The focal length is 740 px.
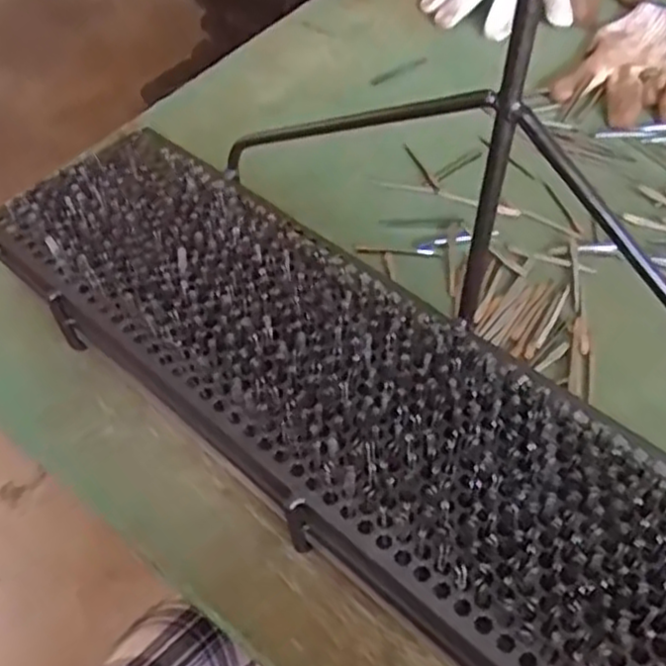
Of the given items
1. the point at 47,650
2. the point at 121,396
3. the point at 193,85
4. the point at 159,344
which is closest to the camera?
the point at 159,344

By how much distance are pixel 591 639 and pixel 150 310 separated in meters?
0.29

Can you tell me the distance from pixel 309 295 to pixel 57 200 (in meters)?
0.20

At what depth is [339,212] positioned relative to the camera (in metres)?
0.66

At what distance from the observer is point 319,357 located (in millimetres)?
420

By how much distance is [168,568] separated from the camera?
1.418ft

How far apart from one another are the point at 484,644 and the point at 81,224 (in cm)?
35.2

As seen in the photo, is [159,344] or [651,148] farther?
[651,148]

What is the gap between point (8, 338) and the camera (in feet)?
1.76

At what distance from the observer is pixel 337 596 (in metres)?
0.42

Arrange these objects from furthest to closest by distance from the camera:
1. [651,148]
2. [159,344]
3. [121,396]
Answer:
[651,148] > [121,396] > [159,344]

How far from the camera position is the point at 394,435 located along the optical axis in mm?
388

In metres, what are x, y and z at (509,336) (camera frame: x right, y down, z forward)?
(0.122, 0.003, 0.515)

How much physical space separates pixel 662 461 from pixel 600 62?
46.7 centimetres

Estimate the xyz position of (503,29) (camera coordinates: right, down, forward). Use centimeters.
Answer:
(17.1, -30.6, 74.5)

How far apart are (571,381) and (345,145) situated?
273 millimetres

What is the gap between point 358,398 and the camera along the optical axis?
40.2cm

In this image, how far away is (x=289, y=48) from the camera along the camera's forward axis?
2.478ft

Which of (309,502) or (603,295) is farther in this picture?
(603,295)

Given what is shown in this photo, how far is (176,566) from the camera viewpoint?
0.43 meters

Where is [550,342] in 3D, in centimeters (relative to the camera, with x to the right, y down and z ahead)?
(15.0, 0.7, 51.2)

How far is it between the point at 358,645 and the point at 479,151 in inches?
16.59

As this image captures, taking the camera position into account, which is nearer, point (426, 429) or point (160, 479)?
point (426, 429)
